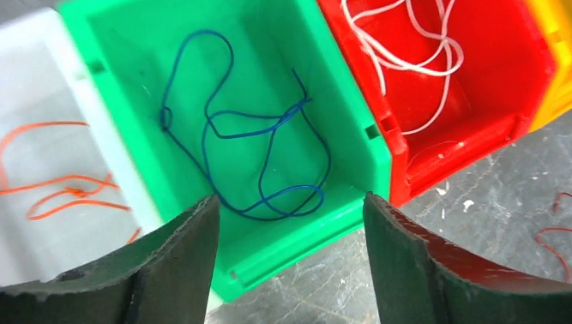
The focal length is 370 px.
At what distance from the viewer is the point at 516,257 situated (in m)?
0.293

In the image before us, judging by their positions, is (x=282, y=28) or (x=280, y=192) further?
(x=280, y=192)

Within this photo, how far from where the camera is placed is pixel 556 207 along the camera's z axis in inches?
11.79

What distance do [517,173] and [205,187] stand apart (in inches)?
9.79

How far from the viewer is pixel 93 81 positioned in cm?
17.9

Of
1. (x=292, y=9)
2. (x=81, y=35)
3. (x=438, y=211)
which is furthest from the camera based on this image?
(x=438, y=211)

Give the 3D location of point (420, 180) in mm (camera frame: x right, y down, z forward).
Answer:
(89, 12, 240)

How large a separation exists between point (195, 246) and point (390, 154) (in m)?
0.123

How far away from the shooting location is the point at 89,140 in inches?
9.83

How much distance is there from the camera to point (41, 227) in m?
0.245

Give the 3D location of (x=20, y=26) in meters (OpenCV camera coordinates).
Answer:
(-0.126, -0.065, 0.176)

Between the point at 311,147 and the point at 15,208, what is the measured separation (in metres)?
0.200

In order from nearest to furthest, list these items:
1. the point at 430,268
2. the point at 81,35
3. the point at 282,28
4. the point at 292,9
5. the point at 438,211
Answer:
the point at 430,268
the point at 81,35
the point at 292,9
the point at 282,28
the point at 438,211

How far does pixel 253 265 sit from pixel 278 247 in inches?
0.72

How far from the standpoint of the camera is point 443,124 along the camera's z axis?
28.2 centimetres

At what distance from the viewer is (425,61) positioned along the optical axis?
28.1 cm

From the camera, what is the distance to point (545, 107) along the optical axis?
0.801 ft

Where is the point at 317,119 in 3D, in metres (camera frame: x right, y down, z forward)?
(0.022, -0.029, 0.252)

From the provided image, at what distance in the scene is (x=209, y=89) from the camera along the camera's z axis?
26.2 cm

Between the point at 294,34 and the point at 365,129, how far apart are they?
0.072 metres

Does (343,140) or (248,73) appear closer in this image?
(343,140)

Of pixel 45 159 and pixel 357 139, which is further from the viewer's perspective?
pixel 45 159

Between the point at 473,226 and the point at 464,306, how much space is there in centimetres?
25.7
